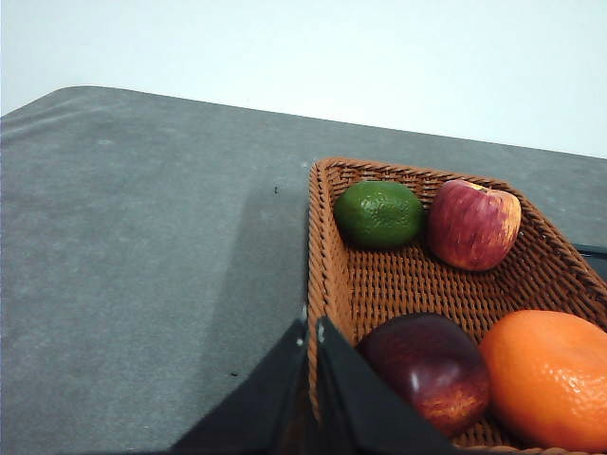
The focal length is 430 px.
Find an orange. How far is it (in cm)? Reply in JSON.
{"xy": [544, 355], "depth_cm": 21.2}
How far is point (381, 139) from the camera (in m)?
0.680
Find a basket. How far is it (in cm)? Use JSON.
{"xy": [361, 288], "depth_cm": 32.7}
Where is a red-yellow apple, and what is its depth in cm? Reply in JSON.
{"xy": [472, 218], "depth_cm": 33.2}
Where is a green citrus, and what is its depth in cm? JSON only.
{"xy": [377, 213], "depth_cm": 34.9}
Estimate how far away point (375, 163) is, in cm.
40.9
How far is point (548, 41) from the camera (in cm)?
66.8
